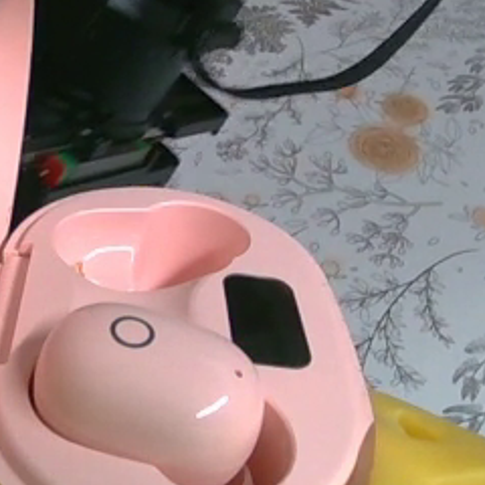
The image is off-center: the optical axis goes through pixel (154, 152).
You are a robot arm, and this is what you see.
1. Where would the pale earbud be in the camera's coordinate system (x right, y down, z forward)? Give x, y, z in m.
(-0.001, 0.020, 0.067)
